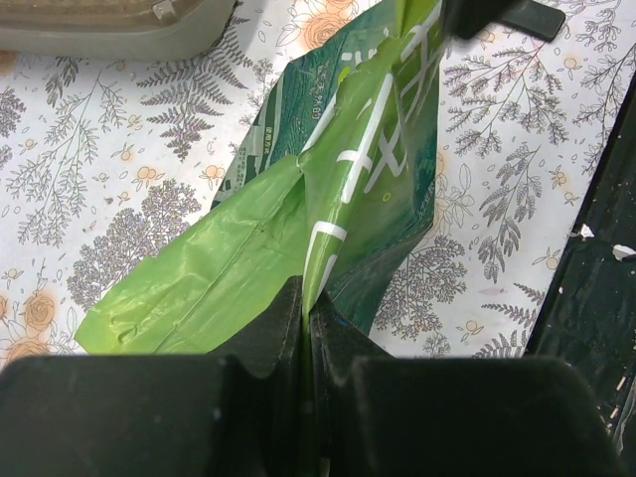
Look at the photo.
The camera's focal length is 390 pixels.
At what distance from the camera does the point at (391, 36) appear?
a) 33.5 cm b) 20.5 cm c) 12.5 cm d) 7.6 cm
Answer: c)
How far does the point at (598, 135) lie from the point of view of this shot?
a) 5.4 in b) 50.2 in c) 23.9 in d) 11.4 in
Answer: d)
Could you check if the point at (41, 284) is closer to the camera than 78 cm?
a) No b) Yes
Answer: b)
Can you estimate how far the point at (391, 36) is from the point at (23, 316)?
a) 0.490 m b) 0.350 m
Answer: b)
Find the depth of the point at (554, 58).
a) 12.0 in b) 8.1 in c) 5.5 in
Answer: a)
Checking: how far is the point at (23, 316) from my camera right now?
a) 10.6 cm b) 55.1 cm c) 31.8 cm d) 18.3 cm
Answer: c)
